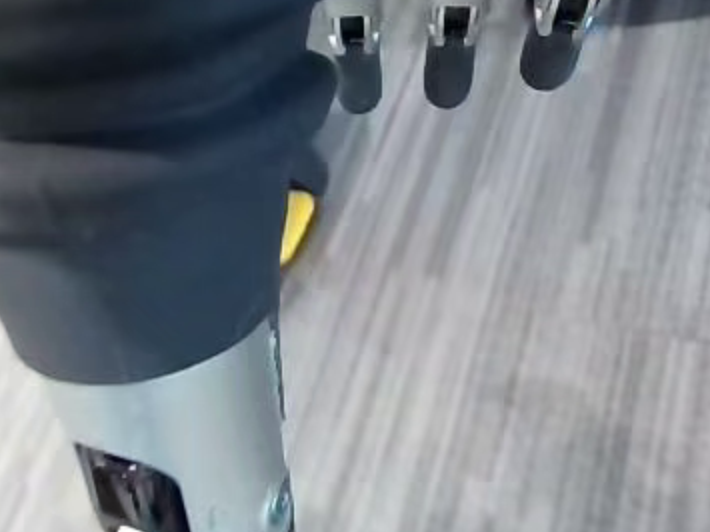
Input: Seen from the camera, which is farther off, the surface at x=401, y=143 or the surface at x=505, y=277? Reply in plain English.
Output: I'd go with the surface at x=401, y=143.
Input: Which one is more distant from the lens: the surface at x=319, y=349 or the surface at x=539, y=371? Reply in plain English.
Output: The surface at x=319, y=349 is deeper.
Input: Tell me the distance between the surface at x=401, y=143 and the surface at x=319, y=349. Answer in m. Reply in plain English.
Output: Looks like 0.301 metres.
